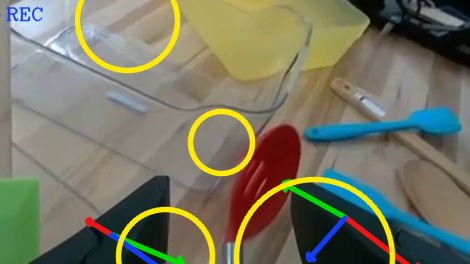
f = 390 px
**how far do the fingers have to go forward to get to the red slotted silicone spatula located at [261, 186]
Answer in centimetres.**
18.3cm

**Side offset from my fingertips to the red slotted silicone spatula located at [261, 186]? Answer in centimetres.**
Right 4.3cm

